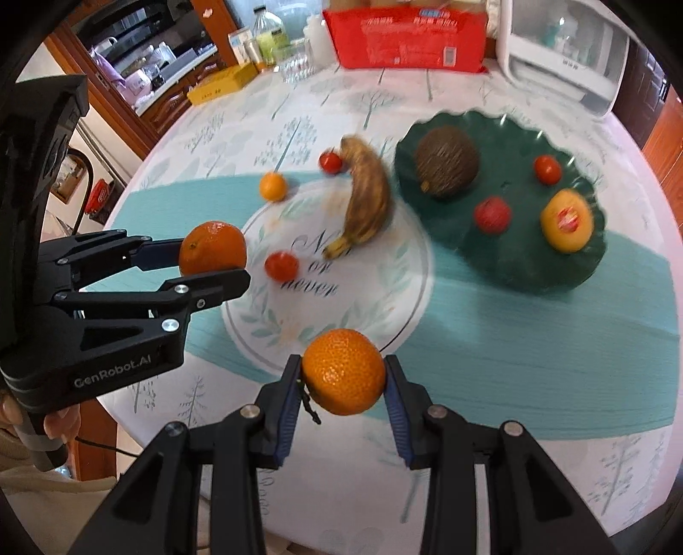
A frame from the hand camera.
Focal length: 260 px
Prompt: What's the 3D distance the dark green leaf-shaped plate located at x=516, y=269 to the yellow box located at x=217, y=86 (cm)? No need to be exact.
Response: 72 cm

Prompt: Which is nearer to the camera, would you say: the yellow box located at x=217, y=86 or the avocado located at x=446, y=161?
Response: the avocado

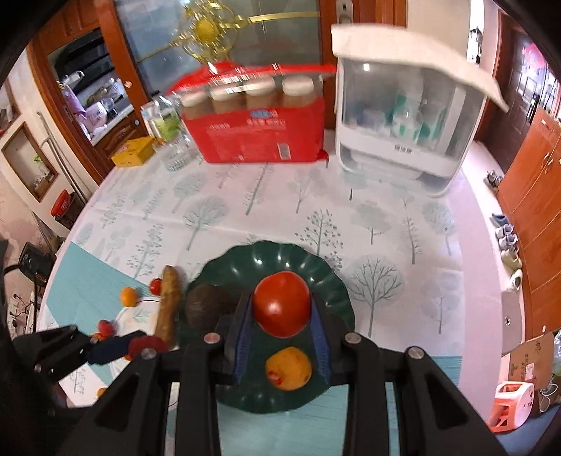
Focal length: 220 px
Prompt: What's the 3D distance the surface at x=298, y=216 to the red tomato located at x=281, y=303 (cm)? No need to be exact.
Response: 28 cm

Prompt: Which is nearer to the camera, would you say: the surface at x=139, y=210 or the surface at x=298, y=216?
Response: the surface at x=298, y=216

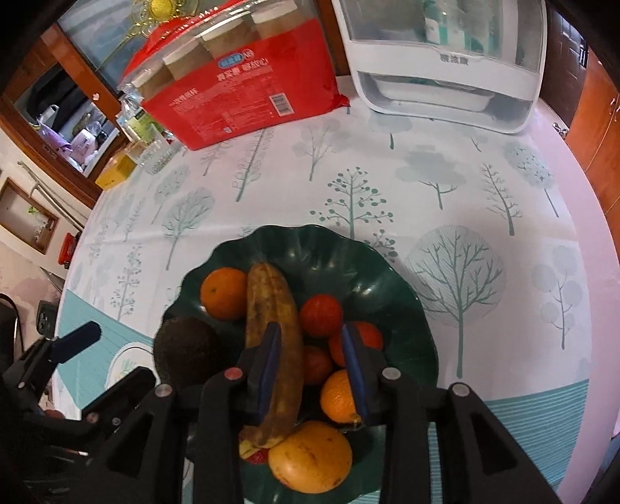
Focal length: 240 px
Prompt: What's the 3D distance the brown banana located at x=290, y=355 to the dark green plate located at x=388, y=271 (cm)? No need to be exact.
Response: 9 cm

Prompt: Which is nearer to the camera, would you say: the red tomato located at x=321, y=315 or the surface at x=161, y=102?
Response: the red tomato located at x=321, y=315

